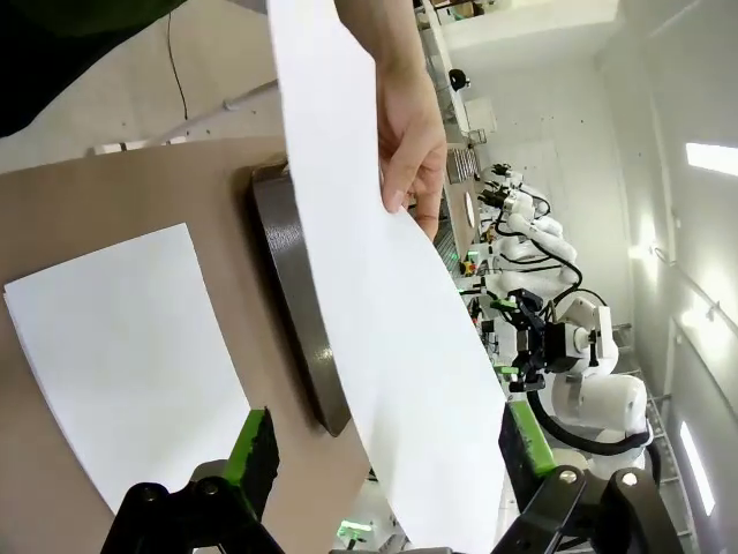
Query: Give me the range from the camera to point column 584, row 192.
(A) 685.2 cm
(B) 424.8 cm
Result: B
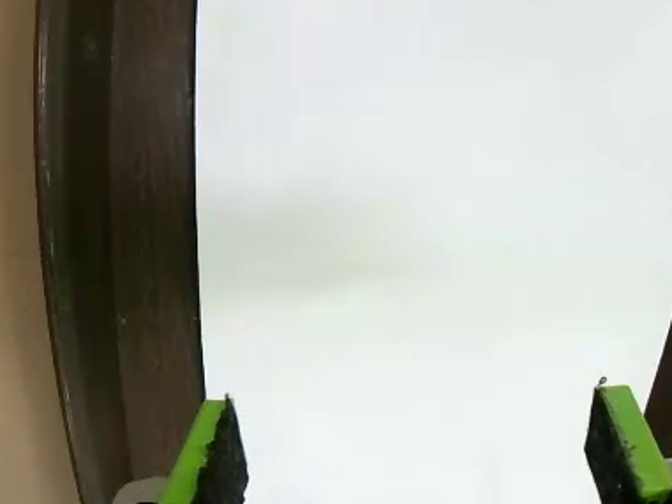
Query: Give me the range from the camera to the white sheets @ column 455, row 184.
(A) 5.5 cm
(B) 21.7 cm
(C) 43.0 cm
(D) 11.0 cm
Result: B
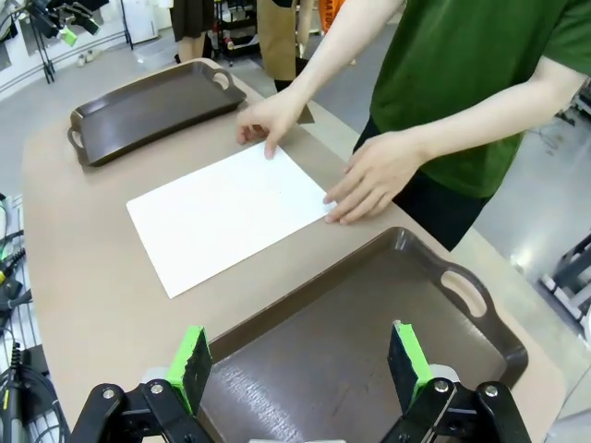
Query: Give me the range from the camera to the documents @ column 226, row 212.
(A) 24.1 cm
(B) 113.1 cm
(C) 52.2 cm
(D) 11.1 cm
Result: C
